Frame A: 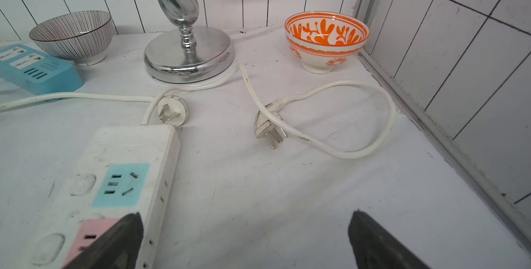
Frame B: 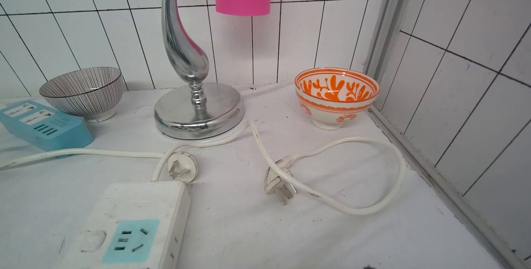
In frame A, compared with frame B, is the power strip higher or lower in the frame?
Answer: Higher
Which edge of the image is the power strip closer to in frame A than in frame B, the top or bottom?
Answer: Top
